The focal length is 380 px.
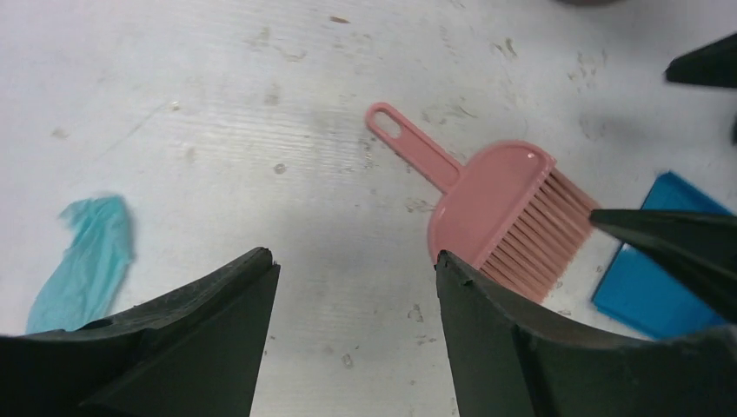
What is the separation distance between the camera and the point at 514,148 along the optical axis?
0.922ft

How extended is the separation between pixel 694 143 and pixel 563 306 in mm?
174

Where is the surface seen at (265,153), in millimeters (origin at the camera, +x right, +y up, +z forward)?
(-68, 41, 255)

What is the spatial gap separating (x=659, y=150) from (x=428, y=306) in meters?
0.227

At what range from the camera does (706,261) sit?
149 mm

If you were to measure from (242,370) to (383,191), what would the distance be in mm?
180

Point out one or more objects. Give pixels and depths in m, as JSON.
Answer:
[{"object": "light-blue strip", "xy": [82, 261], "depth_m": 0.229}]

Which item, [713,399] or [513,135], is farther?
[513,135]

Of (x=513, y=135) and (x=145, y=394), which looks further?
(x=513, y=135)

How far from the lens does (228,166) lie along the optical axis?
0.824ft

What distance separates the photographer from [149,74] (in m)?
0.241

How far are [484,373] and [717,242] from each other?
118mm

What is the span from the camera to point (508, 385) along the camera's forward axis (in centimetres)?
7.6

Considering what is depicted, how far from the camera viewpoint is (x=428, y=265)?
10.88 inches

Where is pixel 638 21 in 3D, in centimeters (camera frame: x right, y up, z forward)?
(21.4, 15.1, 29.3)

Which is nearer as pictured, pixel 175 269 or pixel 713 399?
pixel 713 399

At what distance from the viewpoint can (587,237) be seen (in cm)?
29.5

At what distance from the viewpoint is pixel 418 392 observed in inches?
11.06
